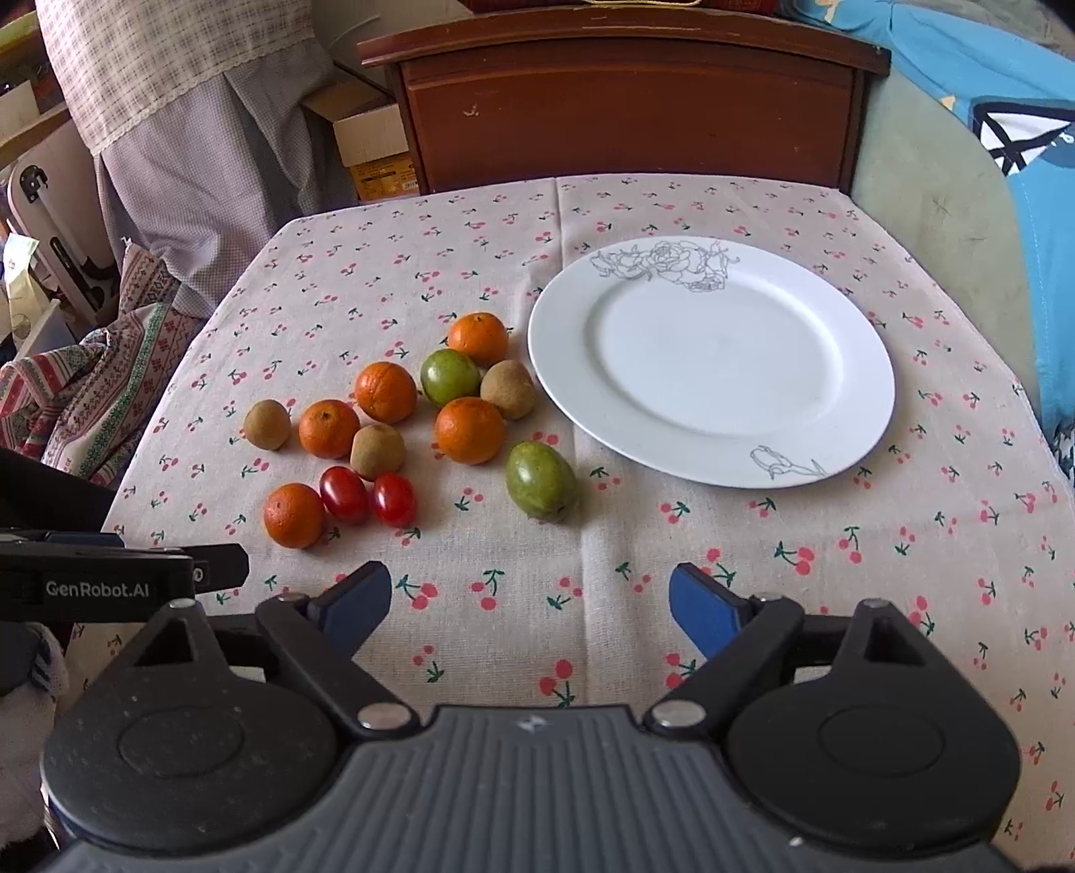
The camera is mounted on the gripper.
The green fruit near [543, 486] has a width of 3.3 cm.
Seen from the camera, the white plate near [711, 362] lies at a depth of 24.9 cm.
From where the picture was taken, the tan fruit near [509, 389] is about 23.2 cm away.
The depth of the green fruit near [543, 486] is 19.3 cm.
